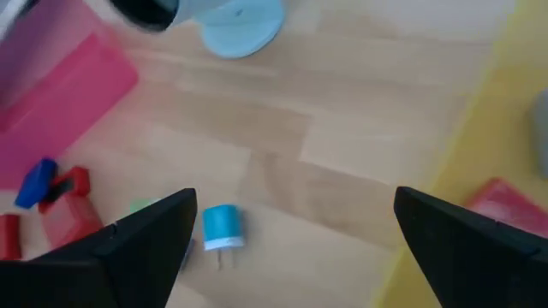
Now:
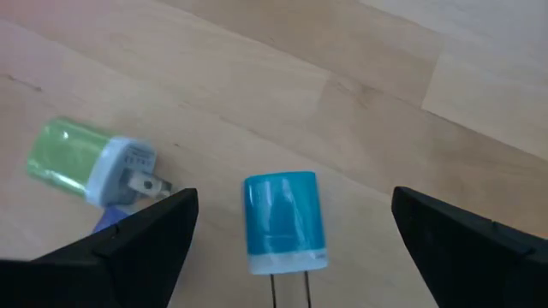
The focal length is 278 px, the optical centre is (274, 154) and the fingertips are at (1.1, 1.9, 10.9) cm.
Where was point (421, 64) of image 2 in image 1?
[297, 135]
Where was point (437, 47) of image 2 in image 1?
[306, 123]
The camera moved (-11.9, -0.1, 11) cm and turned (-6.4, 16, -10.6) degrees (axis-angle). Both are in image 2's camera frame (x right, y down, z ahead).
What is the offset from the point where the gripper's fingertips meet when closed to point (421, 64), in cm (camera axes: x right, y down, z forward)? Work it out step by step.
In image 1: (297, 135)
Lens distortion: small
Without the rotation = (297, 135) rotated by (6.4, -16, 10.6) degrees = (225, 100)
Parallax in x = 225 - 421 = -196 px
Pixels from centre = 225 - 274 = -49 px
Depth = (focal length * move right - pixels from centre * move ahead) / parallax = (278 * (-11.9) - (-49) * 11) / (-196) = (-3308.2 - (-539)) / (-196) = -2769.2 / (-196) = 14.1 cm
Right of the camera = (x - centre x) * depth / focal length = (421 - 274) * 14.1 / 278 = 7.5 cm
Down from the camera = (y - centre y) * depth / focal length = (64 - 154) * 14.1 / 278 = -4.6 cm
From the fingertips = (right, down, depth) - fingertips = (7.5, -4.6, 14.1) - (1.1, 1.9, 10.9) = (6.4, -6.5, 3.2) cm
Between the fingers? no
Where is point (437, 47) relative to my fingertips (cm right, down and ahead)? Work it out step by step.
In image 1: (306, 123)
Lens distortion: small
Without the rotation = (306, 123) rotated by (6.4, -16, 10.6) degrees = (236, 90)
Parallax in x = 236 - 437 = -201 px
Pixels from centre = 236 - 274 = -38 px
Depth = (focal length * move right - pixels from centre * move ahead) / parallax = (278 * (-11.9) - (-38) * 11) / (-201) = (-3308.2 - (-418)) / (-201) = -2890.2 / (-201) = 14.4 cm
Right of the camera ≈ 8.6 cm
Down from the camera ≈ -5.6 cm
From the fingertips = (right, down, depth) - fingertips = (8.6, -5.6, 14.4) - (1.1, 1.9, 10.9) = (7.5, -7.5, 3.5) cm
Between the fingers? no
